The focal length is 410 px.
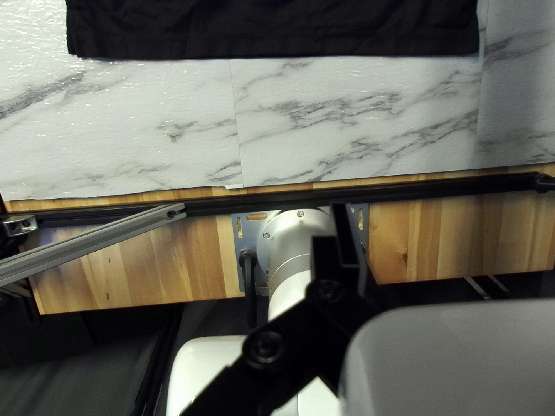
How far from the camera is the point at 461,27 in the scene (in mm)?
470

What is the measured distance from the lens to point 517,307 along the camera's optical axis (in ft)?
0.254

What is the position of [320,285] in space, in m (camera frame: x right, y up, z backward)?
(0.012, -0.021, -0.107)

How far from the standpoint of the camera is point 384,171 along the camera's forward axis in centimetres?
53.5

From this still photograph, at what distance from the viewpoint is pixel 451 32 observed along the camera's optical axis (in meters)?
0.471

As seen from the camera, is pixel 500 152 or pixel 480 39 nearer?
pixel 480 39

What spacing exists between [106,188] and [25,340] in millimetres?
505

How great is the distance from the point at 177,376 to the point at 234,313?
824mm

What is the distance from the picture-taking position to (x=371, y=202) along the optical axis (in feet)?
1.790

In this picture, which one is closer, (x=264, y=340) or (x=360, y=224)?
(x=264, y=340)

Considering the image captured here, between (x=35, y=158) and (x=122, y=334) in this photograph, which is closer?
(x=35, y=158)

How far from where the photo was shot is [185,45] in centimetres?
47.3

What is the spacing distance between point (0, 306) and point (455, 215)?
82.1 centimetres

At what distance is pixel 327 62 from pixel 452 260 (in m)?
0.337

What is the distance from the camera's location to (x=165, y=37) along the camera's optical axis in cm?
46.9

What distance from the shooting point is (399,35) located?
0.474 m

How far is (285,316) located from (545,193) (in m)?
0.586

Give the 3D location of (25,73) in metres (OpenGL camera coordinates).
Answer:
(-0.290, 0.155, -0.479)

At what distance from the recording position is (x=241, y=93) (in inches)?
19.49

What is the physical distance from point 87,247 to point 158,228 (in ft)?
0.397

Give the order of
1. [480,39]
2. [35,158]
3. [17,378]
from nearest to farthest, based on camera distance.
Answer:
[480,39], [35,158], [17,378]

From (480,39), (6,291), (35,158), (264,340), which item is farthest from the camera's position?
(6,291)

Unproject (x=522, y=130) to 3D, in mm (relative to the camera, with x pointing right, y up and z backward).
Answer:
(321, 101, -521)
